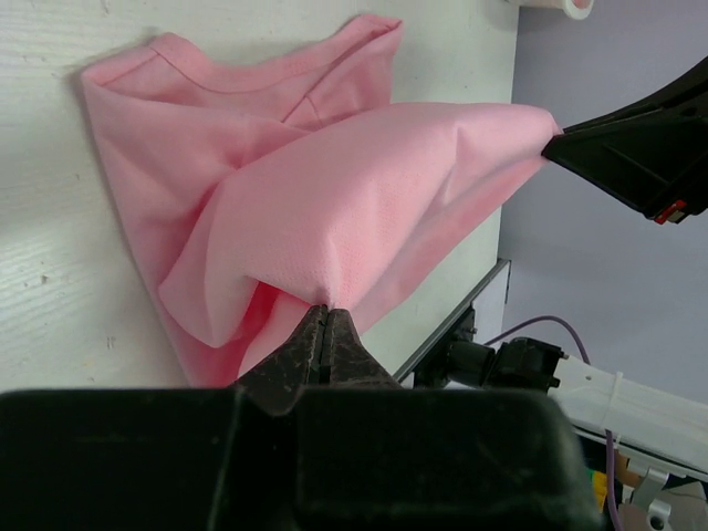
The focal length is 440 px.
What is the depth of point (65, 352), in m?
0.195
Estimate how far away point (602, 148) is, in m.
0.284
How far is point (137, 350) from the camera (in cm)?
22.4
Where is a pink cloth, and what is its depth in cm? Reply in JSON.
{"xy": [277, 193], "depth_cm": 17.7}
